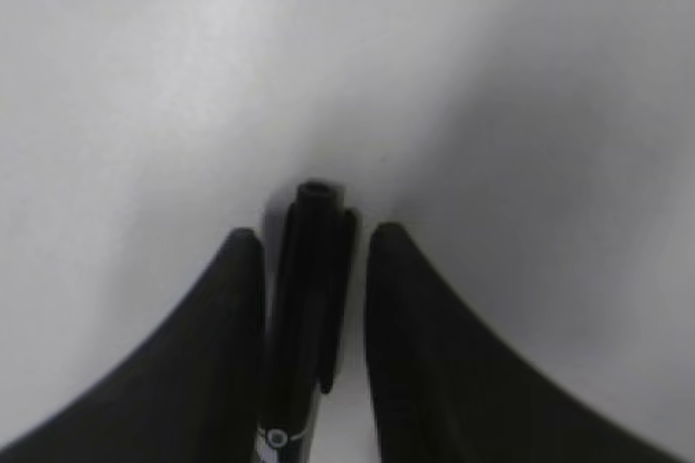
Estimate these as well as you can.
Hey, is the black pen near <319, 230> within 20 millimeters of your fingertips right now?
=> Yes
